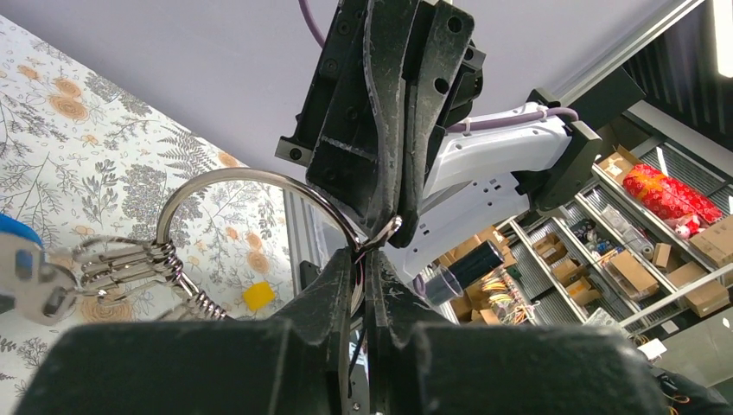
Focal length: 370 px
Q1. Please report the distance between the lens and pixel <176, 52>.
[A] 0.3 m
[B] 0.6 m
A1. [B] 0.6 m

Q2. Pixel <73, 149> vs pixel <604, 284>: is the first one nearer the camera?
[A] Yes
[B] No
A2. [A] Yes

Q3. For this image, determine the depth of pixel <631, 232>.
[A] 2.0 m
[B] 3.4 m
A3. [B] 3.4 m

